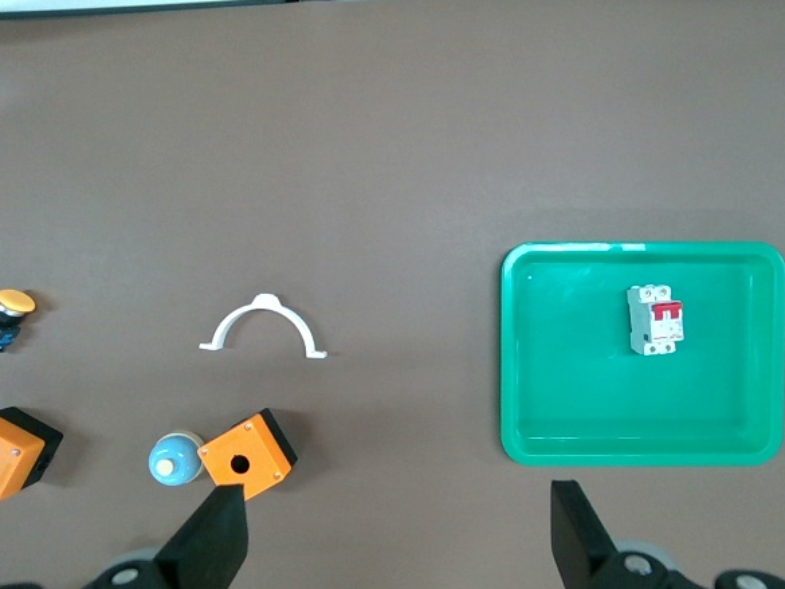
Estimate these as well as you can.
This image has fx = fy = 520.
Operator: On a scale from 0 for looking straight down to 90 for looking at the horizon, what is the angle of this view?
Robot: approximately 6°
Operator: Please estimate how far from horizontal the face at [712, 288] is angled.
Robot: approximately 1°
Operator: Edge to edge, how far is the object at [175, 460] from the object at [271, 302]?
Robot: approximately 10.5 centimetres
